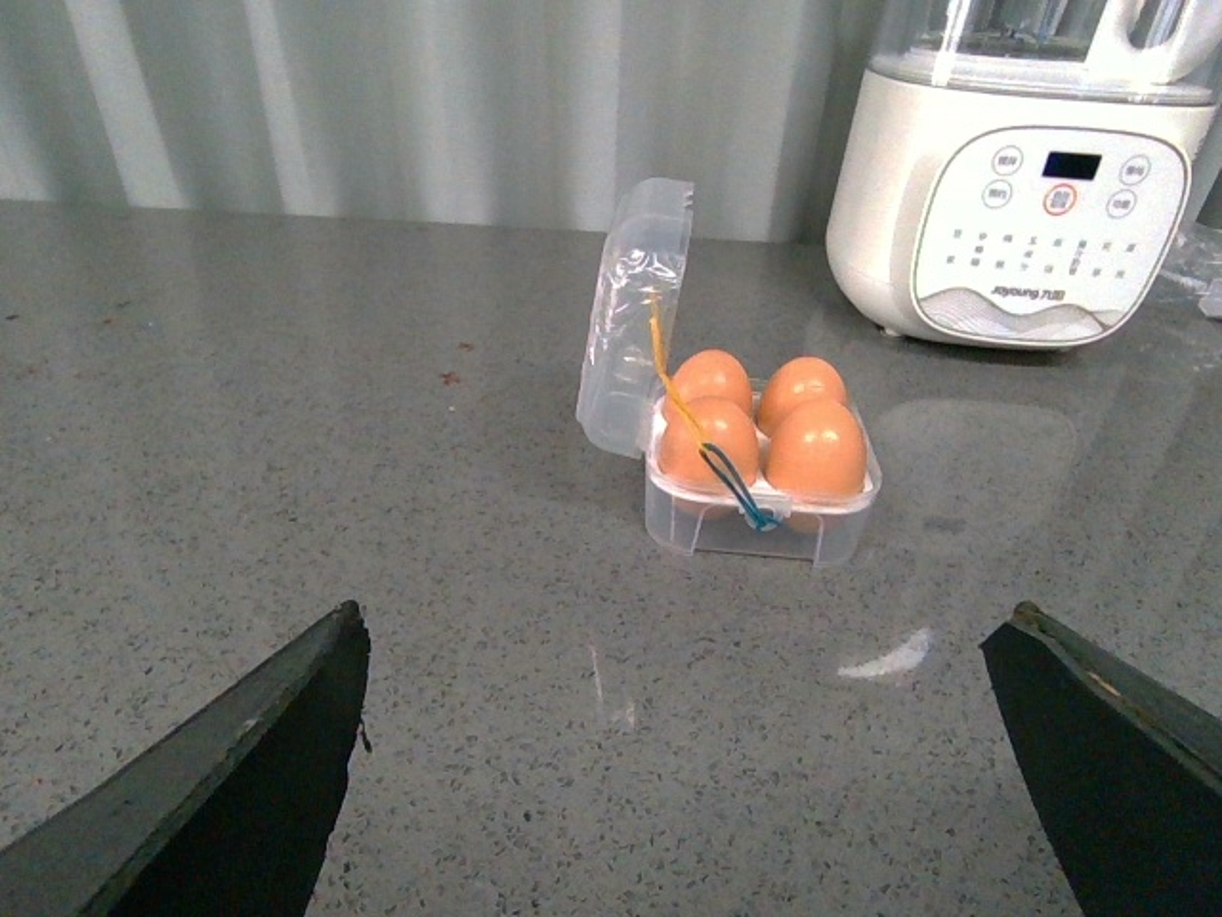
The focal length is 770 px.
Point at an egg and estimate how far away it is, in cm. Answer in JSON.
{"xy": [808, 377], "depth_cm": 34.8}
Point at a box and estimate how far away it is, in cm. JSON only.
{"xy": [642, 266], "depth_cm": 27.4}
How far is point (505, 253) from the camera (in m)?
0.681
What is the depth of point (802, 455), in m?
0.311
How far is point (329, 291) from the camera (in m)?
0.578
